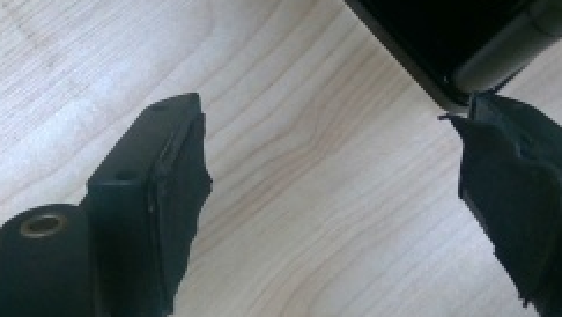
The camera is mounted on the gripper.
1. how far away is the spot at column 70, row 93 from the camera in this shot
~210 millimeters
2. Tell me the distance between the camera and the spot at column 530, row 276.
~84 millimeters
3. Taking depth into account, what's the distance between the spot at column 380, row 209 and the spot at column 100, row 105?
~123 millimeters
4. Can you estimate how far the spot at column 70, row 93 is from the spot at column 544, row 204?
~187 millimeters
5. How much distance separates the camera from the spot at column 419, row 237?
~205 millimeters
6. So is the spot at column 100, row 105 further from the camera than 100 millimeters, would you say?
yep
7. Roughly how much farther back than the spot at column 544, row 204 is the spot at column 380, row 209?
~126 millimeters
